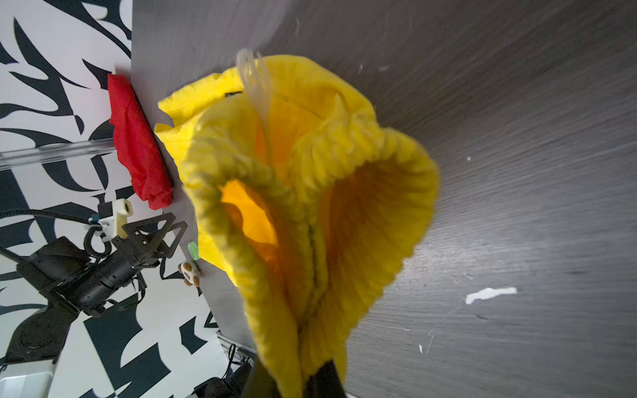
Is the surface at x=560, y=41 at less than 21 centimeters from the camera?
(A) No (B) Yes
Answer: B
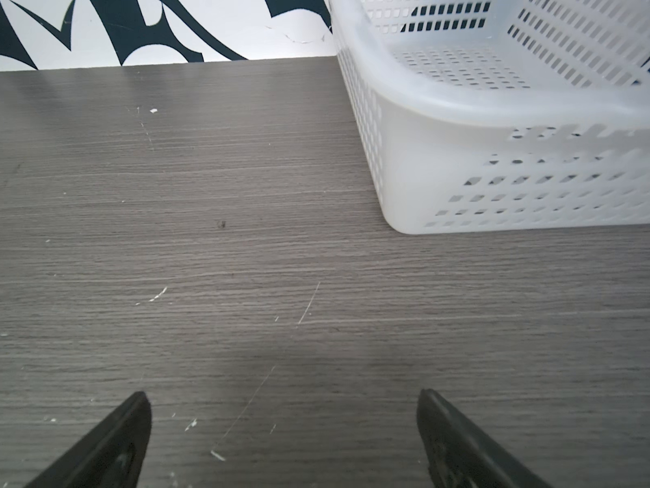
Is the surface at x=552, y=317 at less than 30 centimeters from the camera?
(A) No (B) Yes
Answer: B
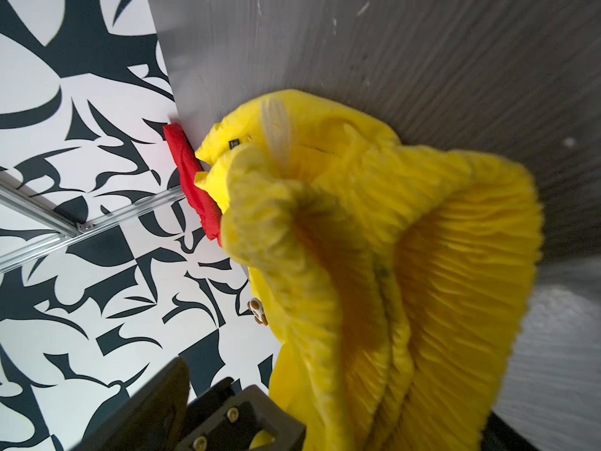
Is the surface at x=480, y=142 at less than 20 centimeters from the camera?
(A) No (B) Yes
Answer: B
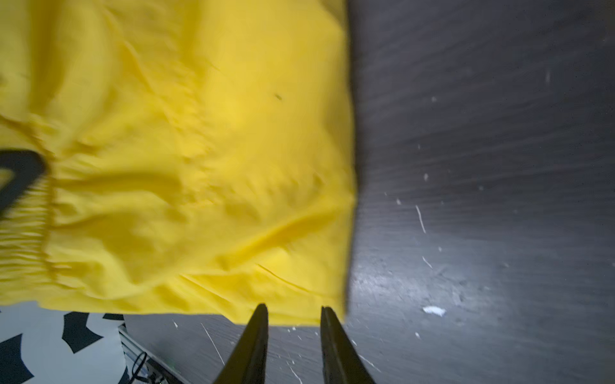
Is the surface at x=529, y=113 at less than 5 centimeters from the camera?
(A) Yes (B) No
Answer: B
